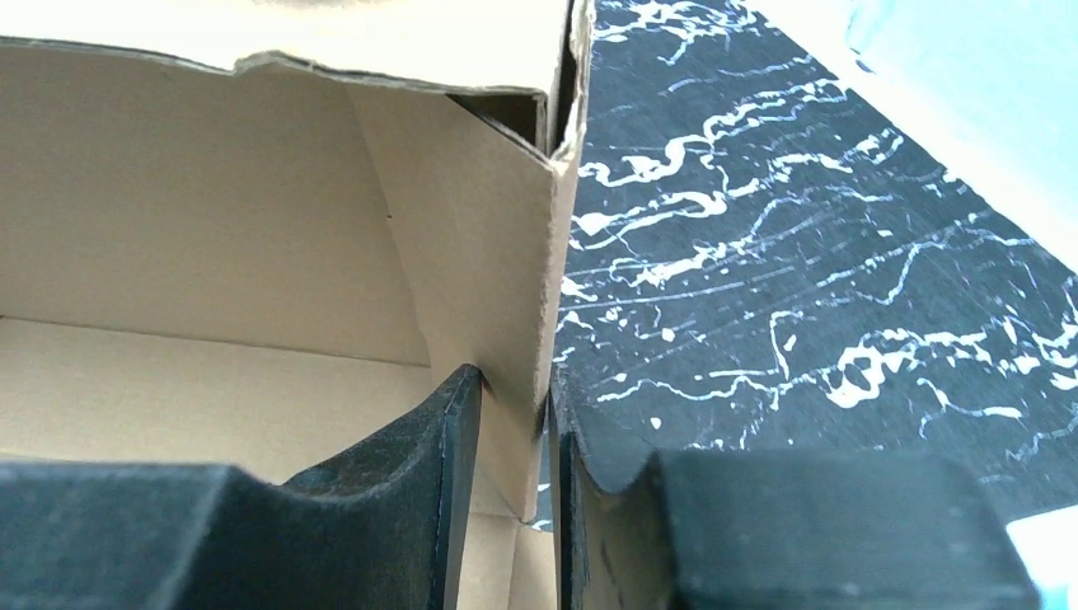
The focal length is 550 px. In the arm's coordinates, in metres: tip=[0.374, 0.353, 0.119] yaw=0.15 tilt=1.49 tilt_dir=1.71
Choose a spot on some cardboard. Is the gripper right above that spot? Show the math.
Cardboard: at (290, 164)
Where the gripper would land: (510, 375)
Offset right in the picture ≈ -0.059 m
Offset up in the picture ≈ 0.042 m
Picture right, in the arm's axes = (cos(yaw), sin(yaw)) = (cos(0.15), sin(0.15)) = (0.989, 0.149)
Picture up, in the arm's axes = (-sin(yaw), cos(yaw)) = (-0.149, 0.989)
Move = offset right × picture right + offset up × picture up = -0.059 × (0.989, 0.149) + 0.042 × (-0.149, 0.989) = (-0.065, 0.033) m
New position = tip + move = (0.374, 0.353) + (-0.065, 0.033) = (0.309, 0.386) m
Length of the move = √((-0.065)² + 0.033²) = 0.073 m
Lined up (within 0.02 m)? 0.073 ≥ 0.02, so no
